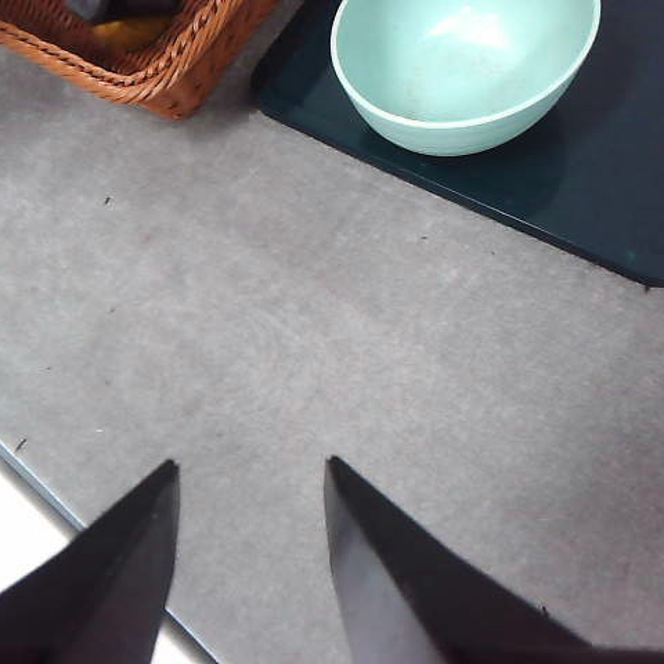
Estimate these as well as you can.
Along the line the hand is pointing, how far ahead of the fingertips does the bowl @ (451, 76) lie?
27.1 cm
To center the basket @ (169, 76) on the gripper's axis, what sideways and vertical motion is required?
4.2 cm left, then 7.7 cm up
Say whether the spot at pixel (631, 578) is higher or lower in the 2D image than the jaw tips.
lower
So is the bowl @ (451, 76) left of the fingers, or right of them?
right
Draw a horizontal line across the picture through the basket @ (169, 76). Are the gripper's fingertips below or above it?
below
